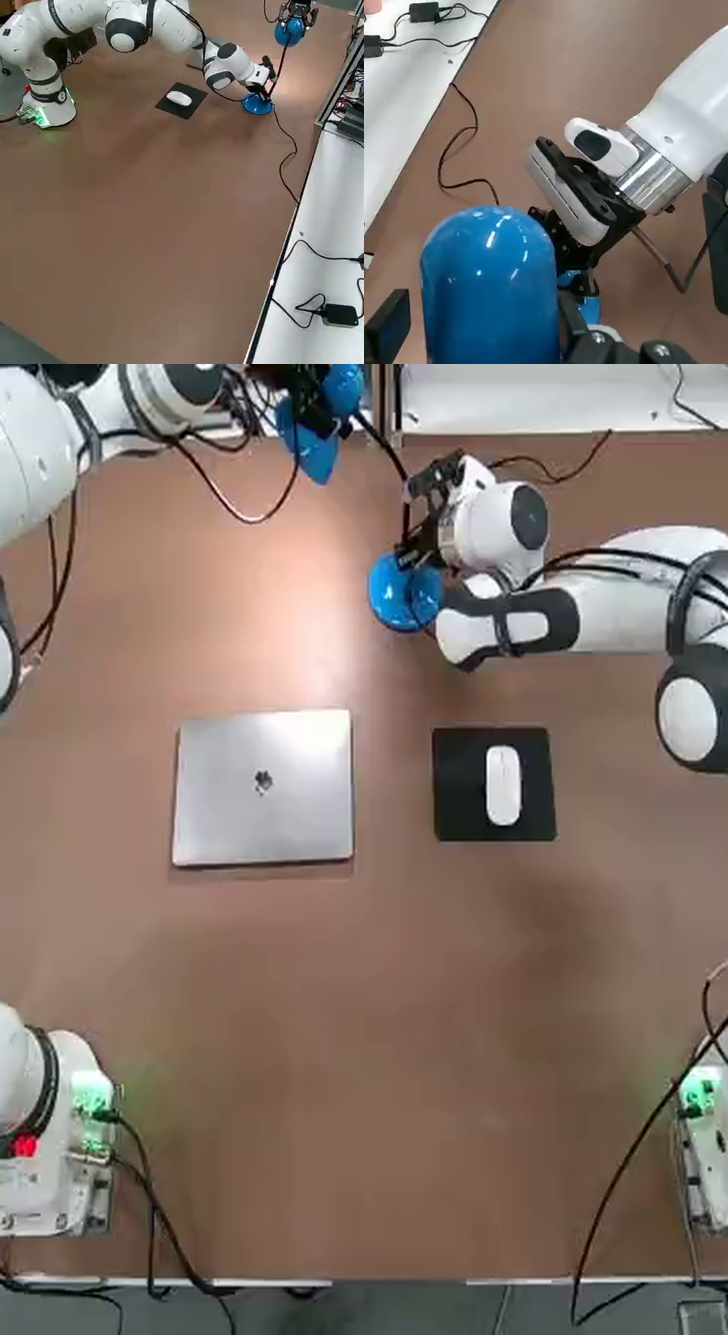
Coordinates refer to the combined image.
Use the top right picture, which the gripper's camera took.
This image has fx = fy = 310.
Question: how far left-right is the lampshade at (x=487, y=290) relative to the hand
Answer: The lateral shift required before the jaws line up with the lampshade at (x=487, y=290) is 4 mm to the right.

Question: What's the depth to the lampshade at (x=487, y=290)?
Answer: The camera sees the lampshade at (x=487, y=290) at a depth of 113 mm.

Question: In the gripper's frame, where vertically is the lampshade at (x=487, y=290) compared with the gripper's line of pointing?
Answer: Seen from the wrist camera, the lampshade at (x=487, y=290) sits off the gripper axis vertically, at 23 mm up.

